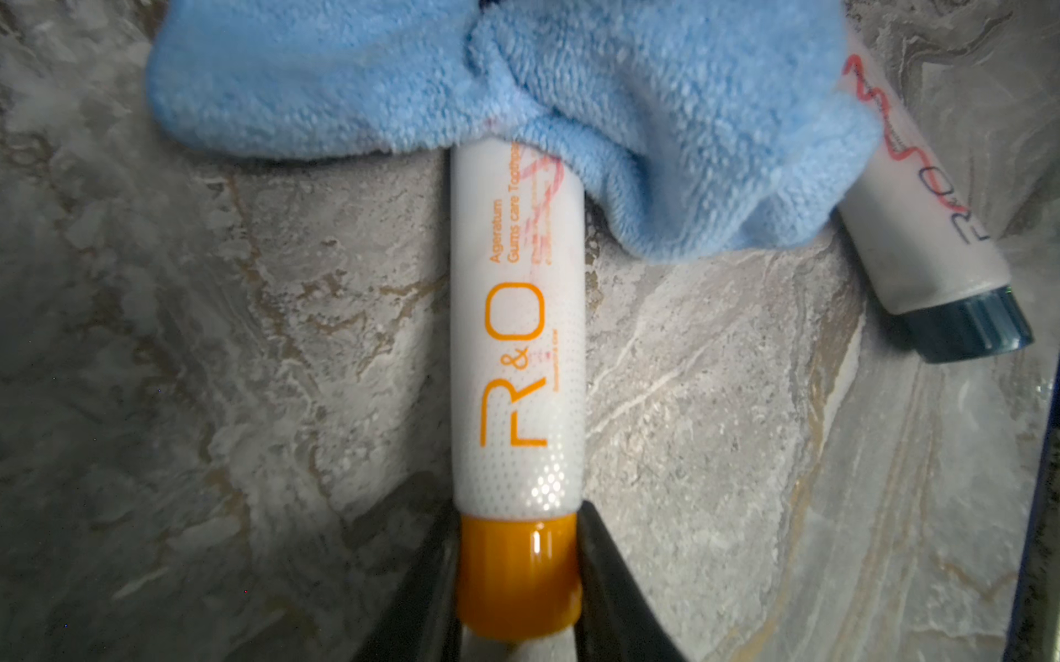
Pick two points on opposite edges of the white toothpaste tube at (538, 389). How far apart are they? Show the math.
Real size ≈ 3.3 cm
Edges: (452, 390), (585, 389)
Size in pixels = √((585 - 452)² + (390 - 389)²) = 133 px
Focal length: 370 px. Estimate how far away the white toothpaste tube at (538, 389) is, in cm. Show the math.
Distance = focal length × real size / size in pixels = 370 × 3.3 / 133 = 9.2 cm
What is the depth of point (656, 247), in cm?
10.7
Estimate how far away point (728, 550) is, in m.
0.116
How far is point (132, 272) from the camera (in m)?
0.097
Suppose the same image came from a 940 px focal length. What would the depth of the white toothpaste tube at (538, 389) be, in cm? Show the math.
Distance = focal length × real size / size in pixels = 940 × 3.3 / 133 = 23.3 cm
